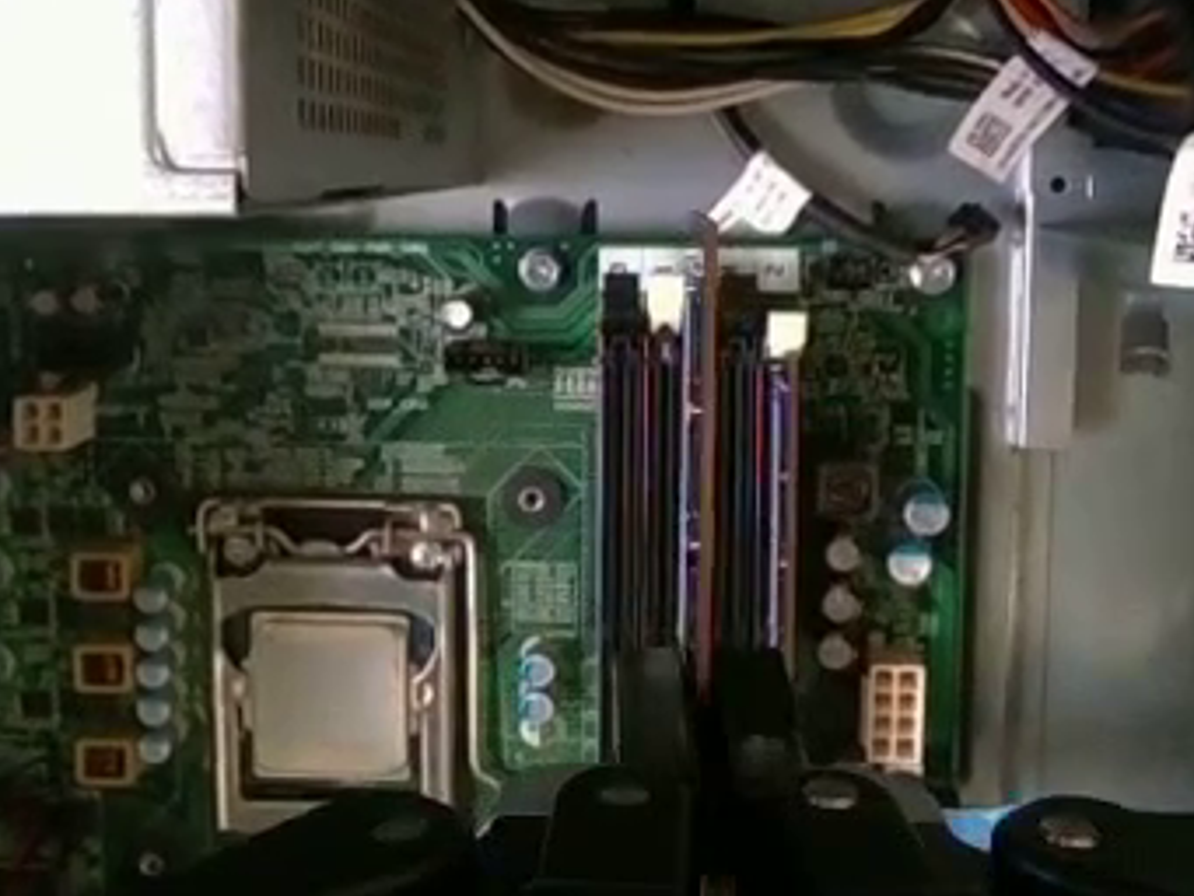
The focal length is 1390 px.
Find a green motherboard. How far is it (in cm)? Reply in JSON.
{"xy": [15, 495], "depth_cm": 26.6}
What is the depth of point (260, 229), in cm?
26.1
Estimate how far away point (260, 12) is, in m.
0.119
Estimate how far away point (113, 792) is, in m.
0.270
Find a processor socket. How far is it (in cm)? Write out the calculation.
Location: (344, 600)
Opposite edges: (215, 666), (474, 666)
Size in the image = 474 - 215 = 259 px
Actual size ~ 4.9 cm
Depth = focal length * actual size / size in the image = 1390 * 4.9 / 259 = 26.3 cm
